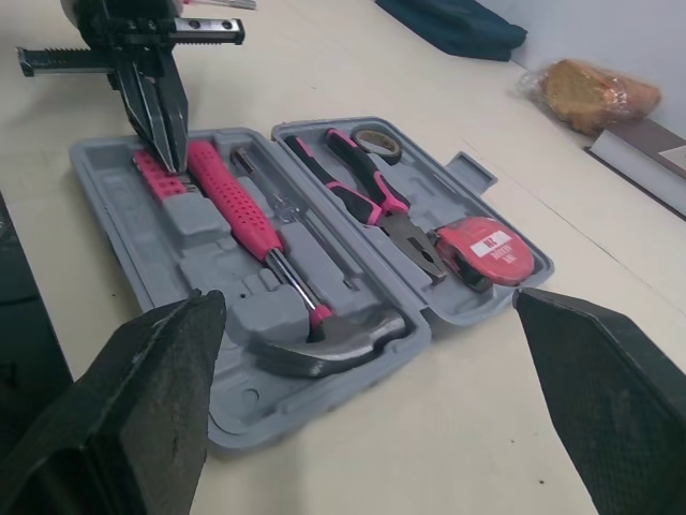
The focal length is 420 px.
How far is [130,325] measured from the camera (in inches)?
2.84

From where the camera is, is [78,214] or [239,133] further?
[239,133]

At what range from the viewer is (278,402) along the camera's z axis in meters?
0.180

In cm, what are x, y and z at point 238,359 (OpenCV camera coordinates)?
(-4.7, 4.4, 18.7)

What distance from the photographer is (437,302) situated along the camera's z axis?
0.831ft

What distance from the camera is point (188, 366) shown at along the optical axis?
0.246 ft

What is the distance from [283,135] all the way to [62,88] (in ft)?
0.517

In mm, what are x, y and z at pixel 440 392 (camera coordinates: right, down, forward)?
(49, 68, 217)

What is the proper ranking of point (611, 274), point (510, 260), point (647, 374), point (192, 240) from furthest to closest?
point (611, 274)
point (510, 260)
point (192, 240)
point (647, 374)

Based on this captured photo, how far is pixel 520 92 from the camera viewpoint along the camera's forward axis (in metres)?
0.654

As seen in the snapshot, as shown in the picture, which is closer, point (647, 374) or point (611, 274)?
point (647, 374)

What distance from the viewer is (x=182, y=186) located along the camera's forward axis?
0.795ft

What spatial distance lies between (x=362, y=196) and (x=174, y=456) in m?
0.232

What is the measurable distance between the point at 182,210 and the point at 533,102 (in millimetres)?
600

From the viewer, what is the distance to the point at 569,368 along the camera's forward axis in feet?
0.258

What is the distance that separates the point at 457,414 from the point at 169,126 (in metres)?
0.226

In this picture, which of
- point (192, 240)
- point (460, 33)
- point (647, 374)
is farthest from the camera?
point (460, 33)

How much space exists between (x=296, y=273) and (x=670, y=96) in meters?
0.706

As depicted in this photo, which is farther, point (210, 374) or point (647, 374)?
point (210, 374)

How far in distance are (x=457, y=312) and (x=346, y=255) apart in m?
0.074

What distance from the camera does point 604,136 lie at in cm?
54.8

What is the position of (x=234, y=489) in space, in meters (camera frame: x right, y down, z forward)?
(-0.042, 0.086, 0.157)

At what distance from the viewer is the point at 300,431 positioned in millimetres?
180
